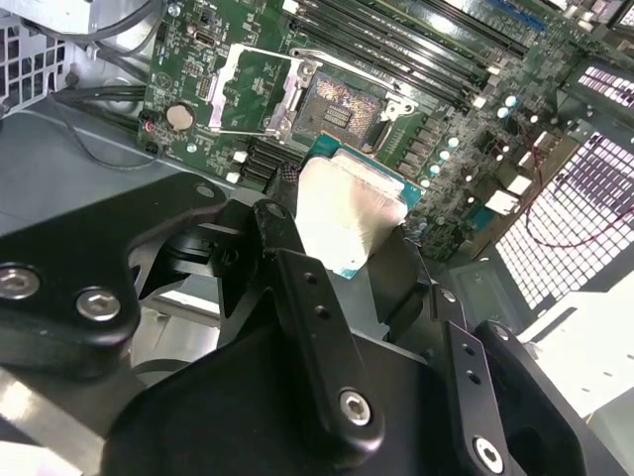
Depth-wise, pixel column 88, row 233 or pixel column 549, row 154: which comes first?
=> pixel column 88, row 233
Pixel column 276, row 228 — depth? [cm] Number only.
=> 10.4
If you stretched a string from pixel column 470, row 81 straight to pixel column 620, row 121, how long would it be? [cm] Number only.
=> 9.9
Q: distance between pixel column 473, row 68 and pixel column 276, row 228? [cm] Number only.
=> 24.7
